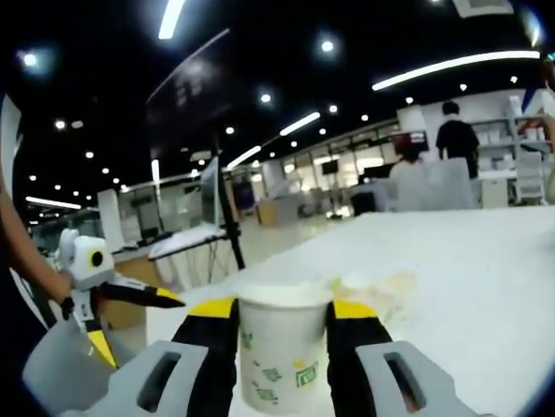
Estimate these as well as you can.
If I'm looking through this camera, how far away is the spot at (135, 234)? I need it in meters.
Around 5.15 m.
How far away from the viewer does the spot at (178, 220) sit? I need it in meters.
Approximately 5.50 m.
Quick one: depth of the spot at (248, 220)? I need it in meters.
Depth: 5.72 m.
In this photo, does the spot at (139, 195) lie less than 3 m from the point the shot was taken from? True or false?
False.
